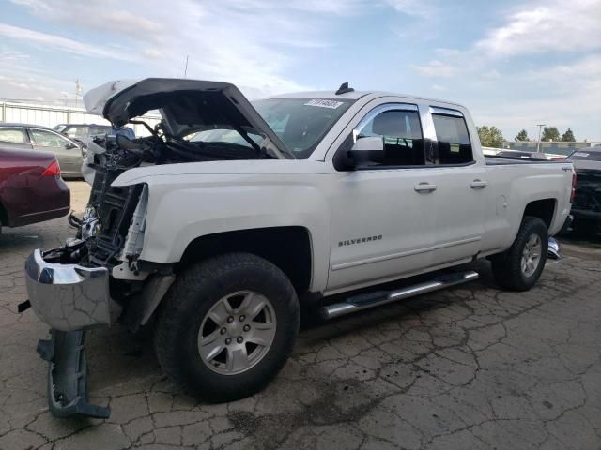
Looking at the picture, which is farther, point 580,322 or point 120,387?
point 580,322

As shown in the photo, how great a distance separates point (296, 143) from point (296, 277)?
97 centimetres

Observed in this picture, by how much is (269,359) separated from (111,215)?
1371 mm

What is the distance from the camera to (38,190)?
5.79 metres

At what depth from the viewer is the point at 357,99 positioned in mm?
3762

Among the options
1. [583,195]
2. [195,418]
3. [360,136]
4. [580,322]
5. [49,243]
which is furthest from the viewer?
[583,195]

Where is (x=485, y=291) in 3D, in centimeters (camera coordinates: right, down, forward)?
(213, 76, 562)

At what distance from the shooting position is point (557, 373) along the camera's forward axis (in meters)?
3.65

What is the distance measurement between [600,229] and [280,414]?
28.1 feet

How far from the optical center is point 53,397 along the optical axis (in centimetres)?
263

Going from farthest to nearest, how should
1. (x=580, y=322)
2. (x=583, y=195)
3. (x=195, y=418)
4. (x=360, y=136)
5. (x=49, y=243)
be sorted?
1. (x=583, y=195)
2. (x=49, y=243)
3. (x=580, y=322)
4. (x=360, y=136)
5. (x=195, y=418)

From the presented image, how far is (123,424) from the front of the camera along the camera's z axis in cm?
272

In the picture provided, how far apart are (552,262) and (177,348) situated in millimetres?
6505

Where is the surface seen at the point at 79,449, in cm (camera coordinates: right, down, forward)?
(-112, 114, 248)

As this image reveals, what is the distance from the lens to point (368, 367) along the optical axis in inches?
140

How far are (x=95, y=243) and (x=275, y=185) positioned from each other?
1236 mm

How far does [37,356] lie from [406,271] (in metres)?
2.82

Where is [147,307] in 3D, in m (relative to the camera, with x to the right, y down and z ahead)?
(-0.85, 0.46, 2.72)

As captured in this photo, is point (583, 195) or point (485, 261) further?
point (583, 195)

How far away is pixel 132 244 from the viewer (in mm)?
2625

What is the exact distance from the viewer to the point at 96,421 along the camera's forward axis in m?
2.72

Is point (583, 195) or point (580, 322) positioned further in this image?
point (583, 195)

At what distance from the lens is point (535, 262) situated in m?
5.70
